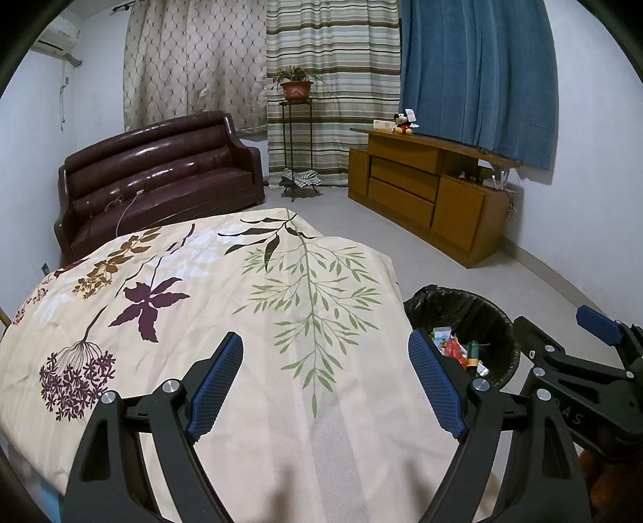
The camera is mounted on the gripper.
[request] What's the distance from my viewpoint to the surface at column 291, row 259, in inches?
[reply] 14.3
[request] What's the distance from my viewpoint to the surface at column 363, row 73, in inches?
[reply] 70.9
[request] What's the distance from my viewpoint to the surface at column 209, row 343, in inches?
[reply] 9.2
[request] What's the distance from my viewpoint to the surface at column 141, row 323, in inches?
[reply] 9.6
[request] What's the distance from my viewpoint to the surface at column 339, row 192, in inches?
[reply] 95.7
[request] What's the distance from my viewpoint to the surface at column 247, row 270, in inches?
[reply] 13.3
